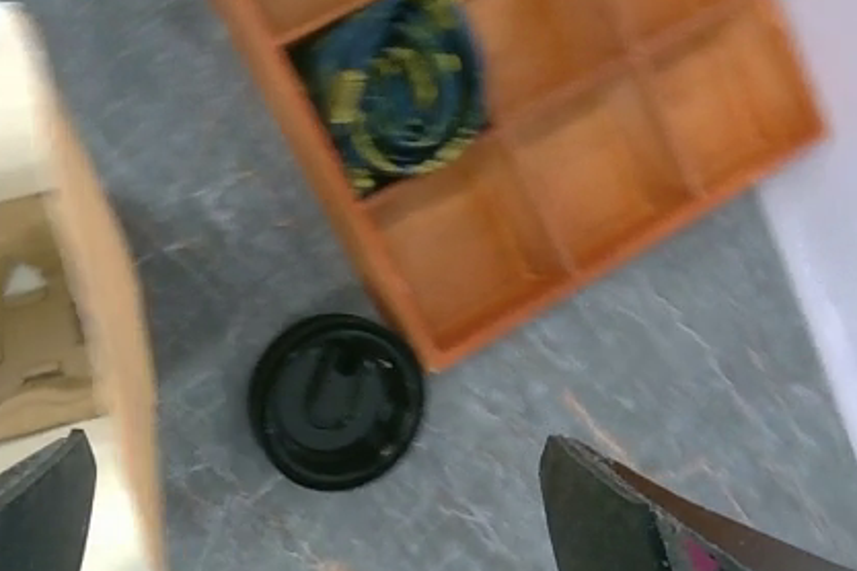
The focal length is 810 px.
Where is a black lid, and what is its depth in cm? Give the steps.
Pixel: (338, 383)
Opposite edges: (336, 315), (336, 489)
Size in the image = 489 - 315 = 174 px
Actual size ~ 9.0 cm
Distance from the camera = focal length * actual size / size in the image = 810 * 9.0 / 174 = 41.9 cm
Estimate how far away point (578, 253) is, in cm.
43.9
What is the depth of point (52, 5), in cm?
39.2
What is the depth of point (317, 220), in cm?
42.8
